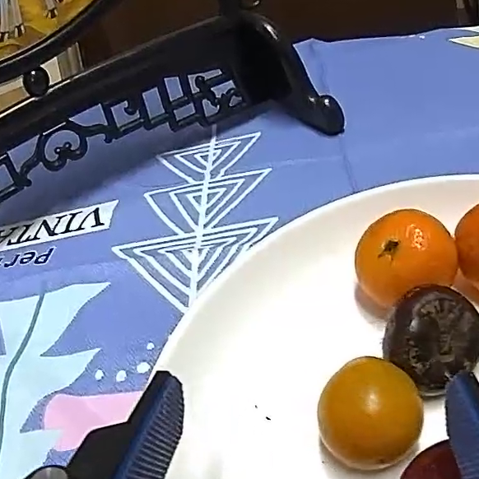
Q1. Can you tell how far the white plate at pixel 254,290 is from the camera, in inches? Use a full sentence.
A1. The white plate at pixel 254,290 lies at roughly 8.6 in from the camera.

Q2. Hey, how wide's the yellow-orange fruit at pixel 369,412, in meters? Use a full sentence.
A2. The true width of the yellow-orange fruit at pixel 369,412 is 0.035 m.

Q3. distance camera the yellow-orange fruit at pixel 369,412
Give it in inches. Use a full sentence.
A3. The z-distance from the camera to the yellow-orange fruit at pixel 369,412 is 6.0 in.

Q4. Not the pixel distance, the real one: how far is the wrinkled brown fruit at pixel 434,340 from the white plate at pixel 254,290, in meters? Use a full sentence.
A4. Taking depth into account, the wrinkled brown fruit at pixel 434,340 and the white plate at pixel 254,290 are 0.082 m apart.

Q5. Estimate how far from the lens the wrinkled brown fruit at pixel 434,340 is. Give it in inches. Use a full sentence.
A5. The camera is separated from the wrinkled brown fruit at pixel 434,340 by 6.9 in.

